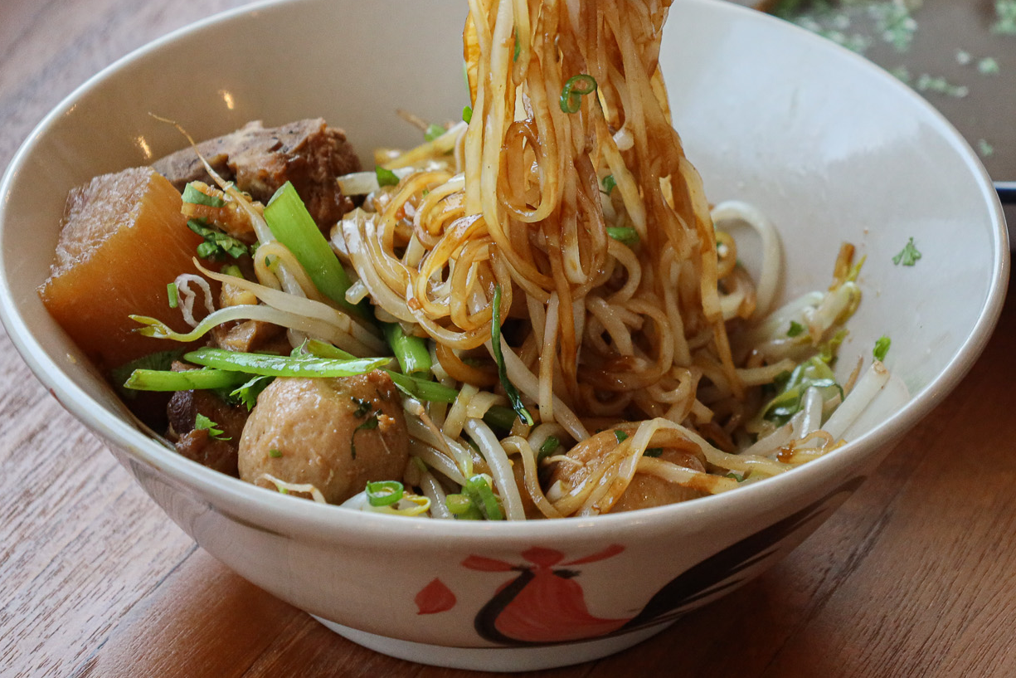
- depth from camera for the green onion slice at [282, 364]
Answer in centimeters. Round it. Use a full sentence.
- The camera is separated from the green onion slice at [282, 364] by 44 cm.
